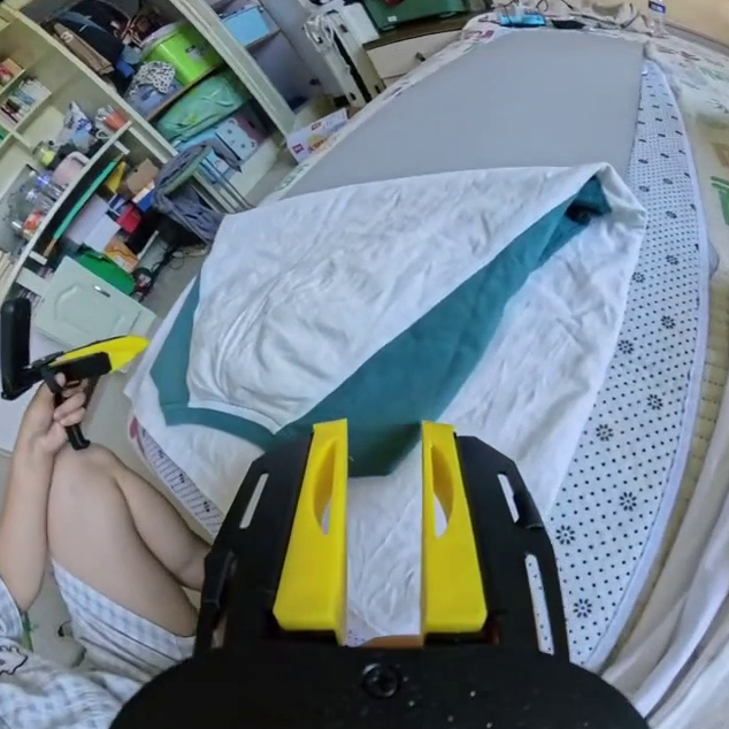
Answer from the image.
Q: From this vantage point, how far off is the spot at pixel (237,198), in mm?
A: 2339 mm
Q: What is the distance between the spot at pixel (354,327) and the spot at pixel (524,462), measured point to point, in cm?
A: 22 cm
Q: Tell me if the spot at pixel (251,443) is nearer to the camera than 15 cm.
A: No
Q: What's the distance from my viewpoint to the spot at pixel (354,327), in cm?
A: 35 cm
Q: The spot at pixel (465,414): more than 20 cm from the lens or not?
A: Yes
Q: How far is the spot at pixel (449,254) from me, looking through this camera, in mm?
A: 355 mm
